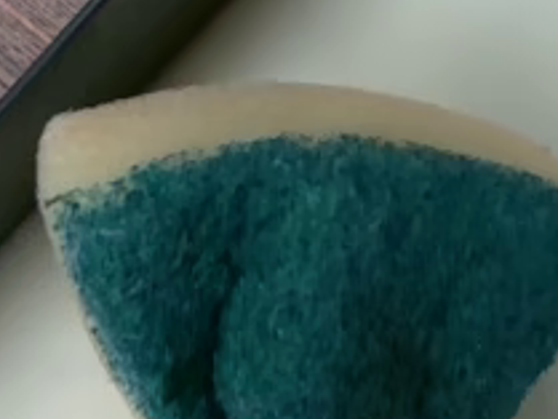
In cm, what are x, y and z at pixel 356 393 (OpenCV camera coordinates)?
(0.8, 1.8, 8.4)

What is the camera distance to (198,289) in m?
0.084

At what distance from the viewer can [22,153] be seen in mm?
121

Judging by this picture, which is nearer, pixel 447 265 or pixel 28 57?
pixel 447 265

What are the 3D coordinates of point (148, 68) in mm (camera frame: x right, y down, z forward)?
(-20, -22, 138)

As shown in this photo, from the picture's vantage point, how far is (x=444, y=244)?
0.087 m

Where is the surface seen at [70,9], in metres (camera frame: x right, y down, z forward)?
(-0.034, -0.033, 0.146)

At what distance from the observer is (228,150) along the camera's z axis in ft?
0.275

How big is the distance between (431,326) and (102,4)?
0.175 feet

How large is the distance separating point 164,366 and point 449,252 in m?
0.031

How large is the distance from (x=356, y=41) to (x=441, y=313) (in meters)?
0.066

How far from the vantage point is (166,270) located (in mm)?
83

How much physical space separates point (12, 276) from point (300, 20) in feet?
0.212

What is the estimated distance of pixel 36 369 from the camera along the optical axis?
0.152 meters

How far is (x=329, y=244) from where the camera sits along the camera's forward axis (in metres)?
0.083

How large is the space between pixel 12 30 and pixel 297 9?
0.157 feet

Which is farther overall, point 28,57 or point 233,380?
point 28,57

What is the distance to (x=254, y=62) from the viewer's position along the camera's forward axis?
143mm

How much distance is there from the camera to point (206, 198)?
0.272ft
